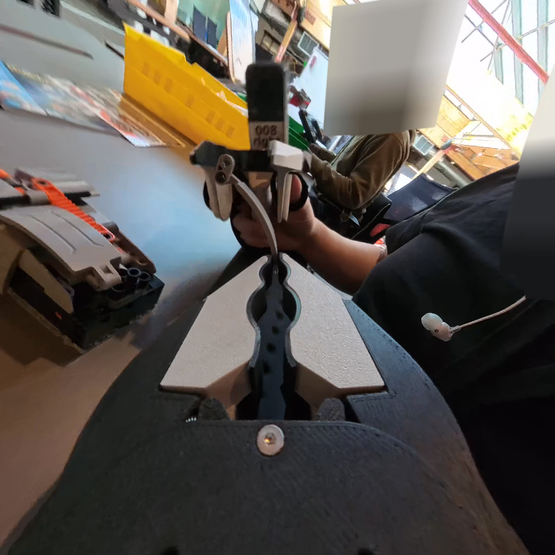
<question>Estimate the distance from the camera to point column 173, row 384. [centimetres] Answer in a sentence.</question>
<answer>Looking through the camera, point column 173, row 384 is about 6.5cm away.</answer>
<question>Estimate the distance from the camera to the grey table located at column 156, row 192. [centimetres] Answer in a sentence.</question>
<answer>Looking through the camera, the grey table located at column 156, row 192 is about 30.1cm away.</answer>
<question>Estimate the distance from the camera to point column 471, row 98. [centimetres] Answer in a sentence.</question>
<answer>Looking through the camera, point column 471, row 98 is about 452.2cm away.</answer>
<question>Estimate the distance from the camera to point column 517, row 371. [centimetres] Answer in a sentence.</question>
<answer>Looking through the camera, point column 517, row 371 is about 14.8cm away.</answer>
